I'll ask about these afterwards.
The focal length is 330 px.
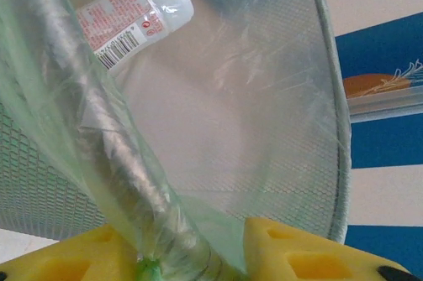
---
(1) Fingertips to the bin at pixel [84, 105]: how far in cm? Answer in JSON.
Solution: {"value_cm": 5.3}
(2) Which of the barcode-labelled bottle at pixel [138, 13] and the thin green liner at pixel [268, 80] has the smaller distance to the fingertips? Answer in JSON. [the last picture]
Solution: {"value": "barcode-labelled bottle"}
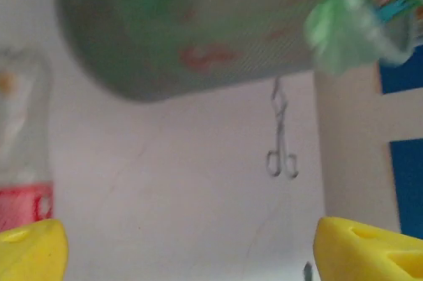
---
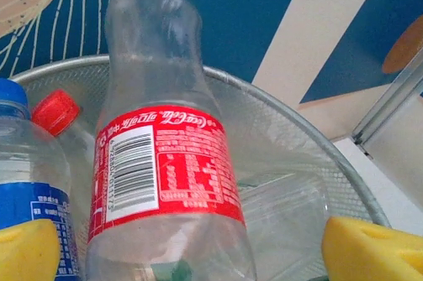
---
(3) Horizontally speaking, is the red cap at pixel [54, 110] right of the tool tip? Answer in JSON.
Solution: {"value": false}
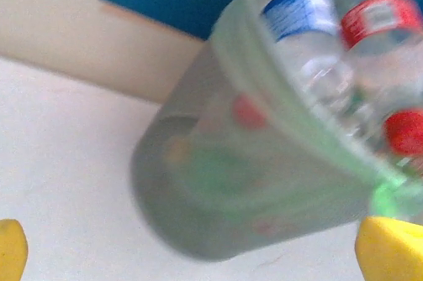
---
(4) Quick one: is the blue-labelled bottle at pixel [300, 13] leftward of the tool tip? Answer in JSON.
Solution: {"value": false}
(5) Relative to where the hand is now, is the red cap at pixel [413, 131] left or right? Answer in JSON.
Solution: {"value": "right"}
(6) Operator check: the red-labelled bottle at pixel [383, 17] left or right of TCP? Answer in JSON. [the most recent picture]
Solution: {"value": "right"}
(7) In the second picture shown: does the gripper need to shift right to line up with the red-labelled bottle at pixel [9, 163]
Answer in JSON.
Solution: {"value": false}
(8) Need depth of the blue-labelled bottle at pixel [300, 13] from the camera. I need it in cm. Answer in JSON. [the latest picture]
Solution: {"value_cm": 23.7}
